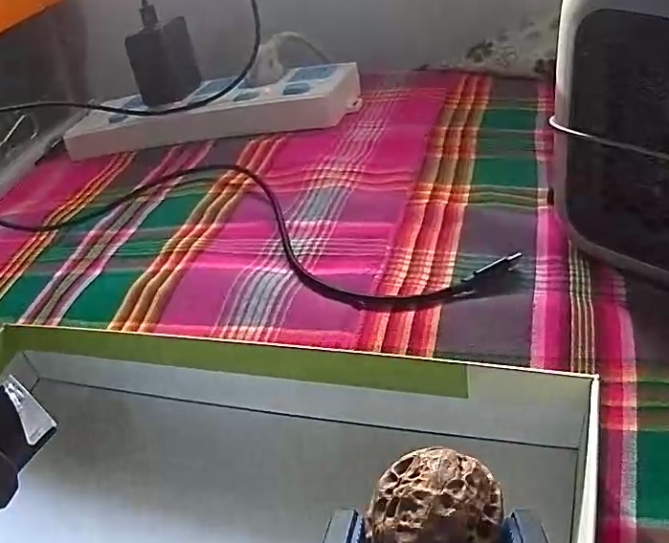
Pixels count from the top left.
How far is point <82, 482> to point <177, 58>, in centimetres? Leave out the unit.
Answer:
35.2
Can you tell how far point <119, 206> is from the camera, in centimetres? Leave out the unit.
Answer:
38.5
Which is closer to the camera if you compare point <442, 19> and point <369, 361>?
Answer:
point <369, 361>
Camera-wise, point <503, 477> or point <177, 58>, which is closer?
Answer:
point <503, 477>
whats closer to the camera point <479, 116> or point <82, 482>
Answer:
point <82, 482>
